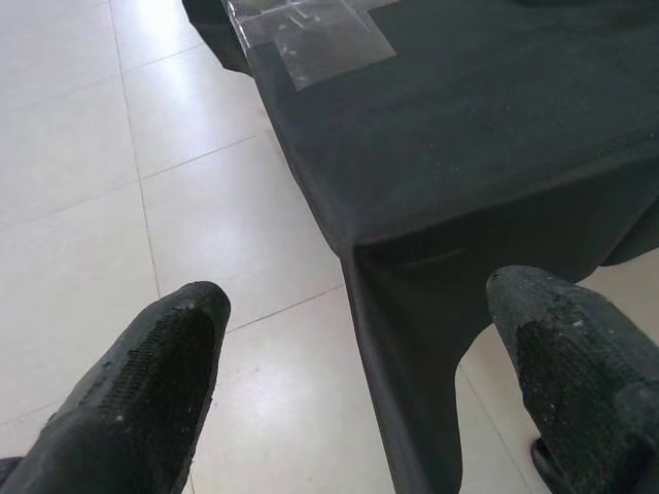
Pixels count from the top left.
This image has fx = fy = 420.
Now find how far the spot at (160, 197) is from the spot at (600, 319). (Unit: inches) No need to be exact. My estimate is 46 inches.
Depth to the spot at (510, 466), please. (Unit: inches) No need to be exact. Depth: 27 inches.
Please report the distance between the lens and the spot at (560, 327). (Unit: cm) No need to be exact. Its depth is about 7 centimetres.
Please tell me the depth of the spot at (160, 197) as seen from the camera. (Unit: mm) That's 1109 millimetres.
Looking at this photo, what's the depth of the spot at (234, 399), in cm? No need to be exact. Roughly 81 centimetres from the viewpoint.
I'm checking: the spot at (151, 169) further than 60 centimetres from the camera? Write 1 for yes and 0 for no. 1
